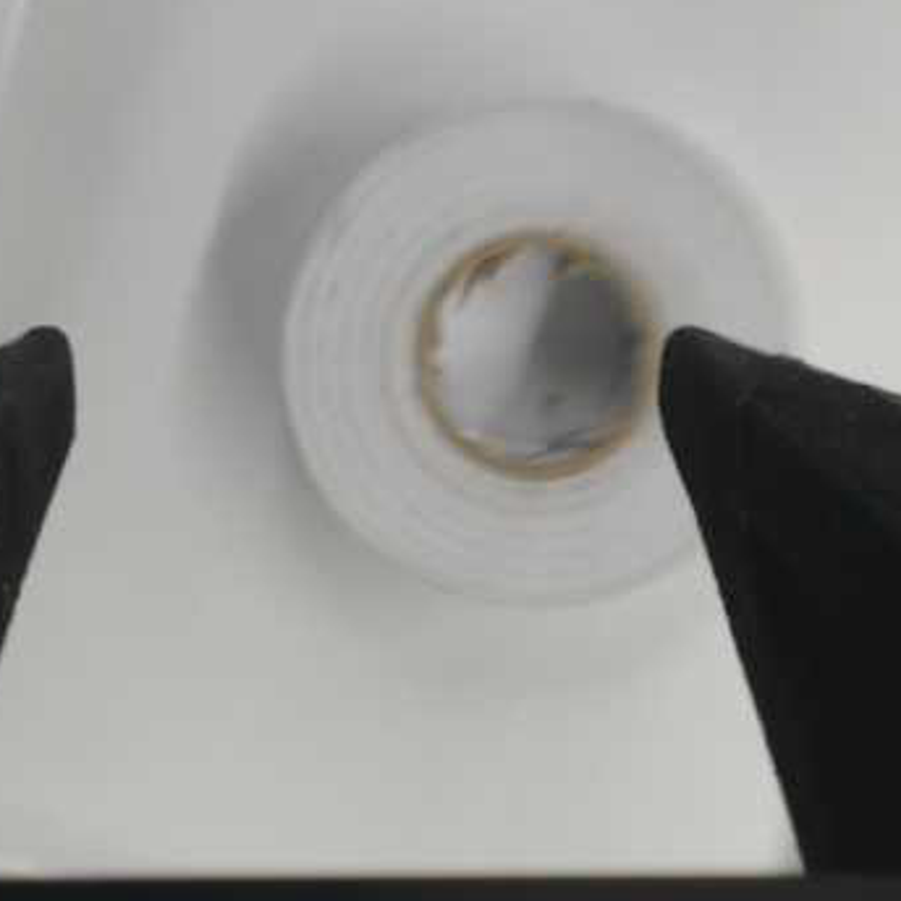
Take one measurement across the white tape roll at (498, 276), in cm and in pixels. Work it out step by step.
Real size ≈ 7.5 cm
Opposite edges: (421, 572), (628, 117)
Size in pixels = √((628 − 421)² + (572 − 117)²) = 500 px
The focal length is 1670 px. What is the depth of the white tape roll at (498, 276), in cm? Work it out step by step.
Distance from the camera = focal length × real size ÷ size in pixels = 1670 × 7.5 ÷ 500 = 25.1 cm
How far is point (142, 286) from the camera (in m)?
0.269
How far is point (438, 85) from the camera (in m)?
0.265
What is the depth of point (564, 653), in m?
0.272
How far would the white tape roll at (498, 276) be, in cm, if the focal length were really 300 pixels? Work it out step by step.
Distance from the camera = focal length × real size ÷ size in pixels = 300 × 7.5 ÷ 500 = 4.5 cm
